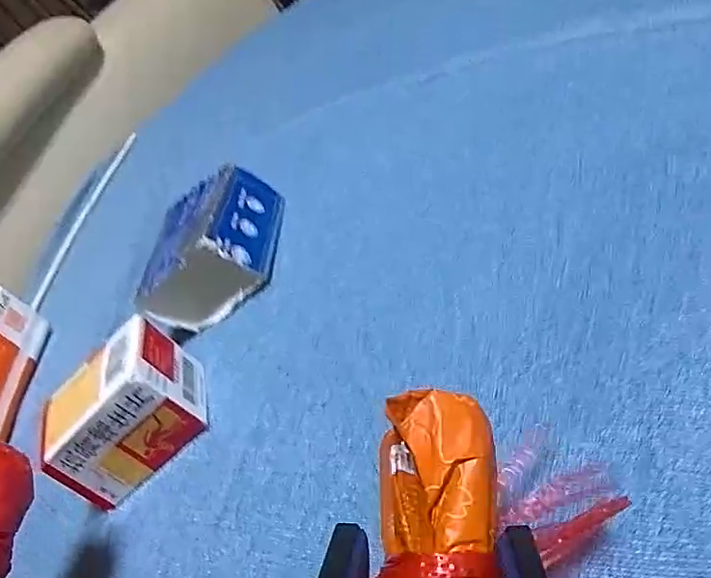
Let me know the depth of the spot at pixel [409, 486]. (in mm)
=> 121 millimeters.
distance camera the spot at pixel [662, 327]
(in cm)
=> 16.1 centimeters.
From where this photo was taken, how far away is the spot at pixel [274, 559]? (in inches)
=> 7.4 inches.
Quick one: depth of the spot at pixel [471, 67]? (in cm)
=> 33.0 centimeters.
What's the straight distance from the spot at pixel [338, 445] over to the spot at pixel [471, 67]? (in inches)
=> 9.3 inches.
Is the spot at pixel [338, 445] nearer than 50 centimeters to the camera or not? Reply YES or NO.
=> YES.
